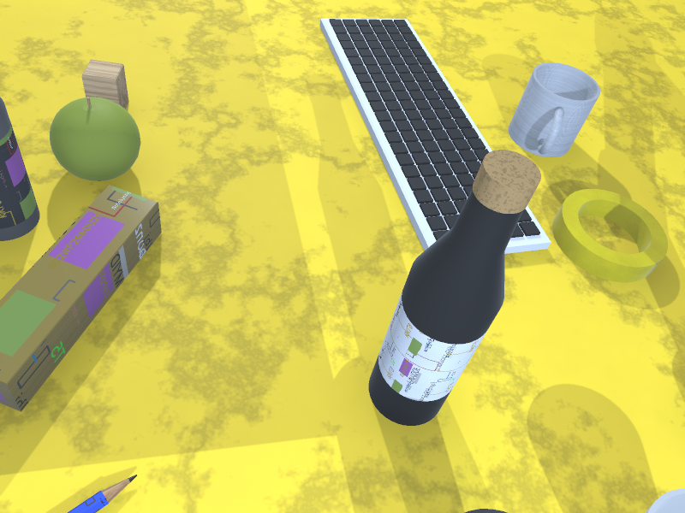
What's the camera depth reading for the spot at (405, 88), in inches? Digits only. 28.5
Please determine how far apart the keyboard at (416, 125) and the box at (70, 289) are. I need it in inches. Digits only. 16.2
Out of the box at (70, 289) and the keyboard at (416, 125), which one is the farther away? keyboard
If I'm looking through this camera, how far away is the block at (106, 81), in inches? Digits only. 23.5
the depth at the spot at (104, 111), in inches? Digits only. 20.8
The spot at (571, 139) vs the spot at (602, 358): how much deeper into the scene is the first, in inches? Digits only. 6.9
